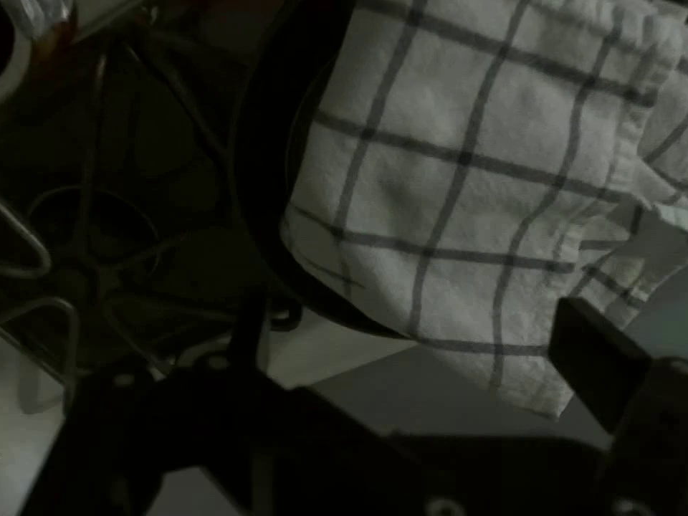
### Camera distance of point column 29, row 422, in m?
About 0.43 m.

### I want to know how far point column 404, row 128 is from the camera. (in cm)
About 18 cm.

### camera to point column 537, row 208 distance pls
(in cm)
About 21 cm.

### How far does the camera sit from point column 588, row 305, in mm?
About 152 mm.

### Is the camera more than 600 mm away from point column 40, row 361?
Nope.

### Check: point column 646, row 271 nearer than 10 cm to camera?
Nope.

